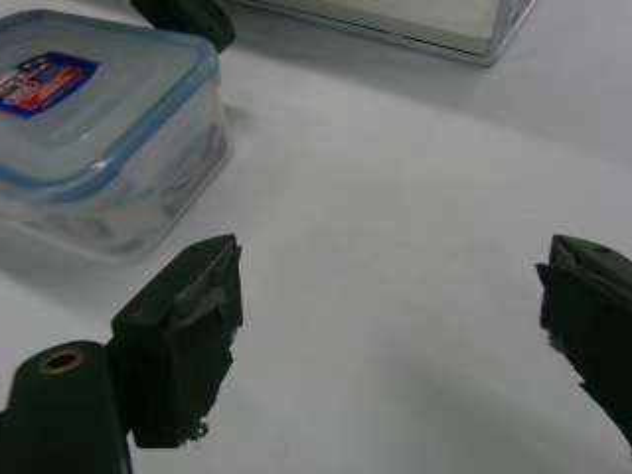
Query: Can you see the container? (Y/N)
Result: Y
